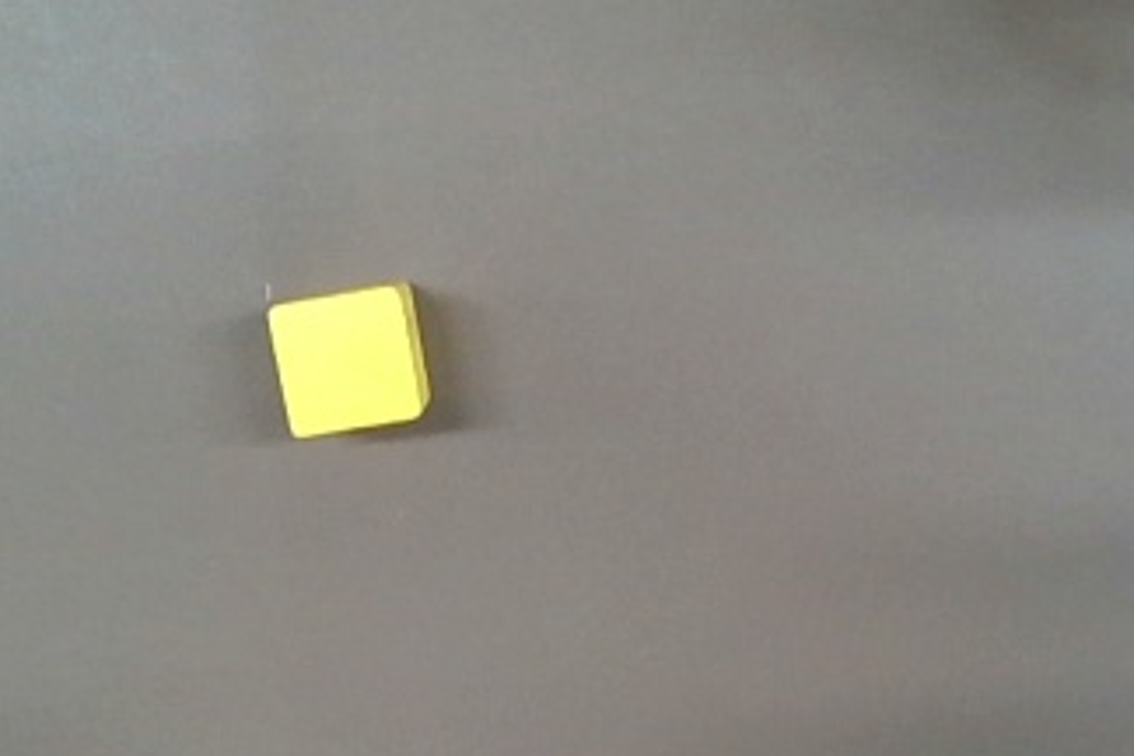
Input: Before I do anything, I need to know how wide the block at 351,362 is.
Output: 5.6 centimeters
